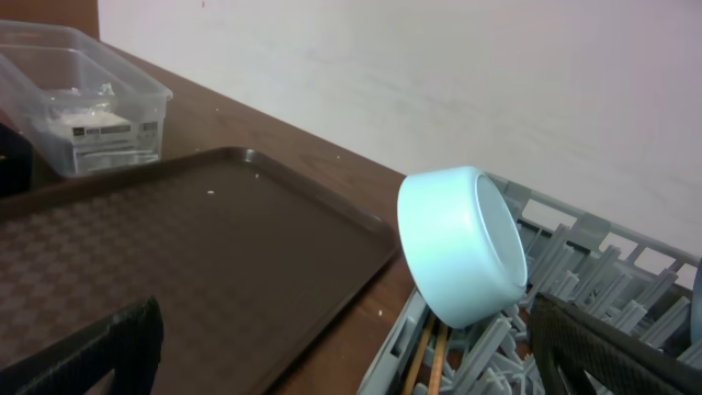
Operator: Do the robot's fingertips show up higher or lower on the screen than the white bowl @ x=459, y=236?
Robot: In the image, the robot's fingertips appear lower than the white bowl @ x=459, y=236.
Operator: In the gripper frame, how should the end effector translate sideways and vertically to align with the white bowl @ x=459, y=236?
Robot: Move the gripper 6.6 cm right and 3.9 cm down.
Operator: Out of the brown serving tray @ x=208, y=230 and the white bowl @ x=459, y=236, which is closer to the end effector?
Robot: The answer is the white bowl.
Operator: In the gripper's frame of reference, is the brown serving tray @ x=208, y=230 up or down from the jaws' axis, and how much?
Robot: Move the gripper 12.1 cm down.
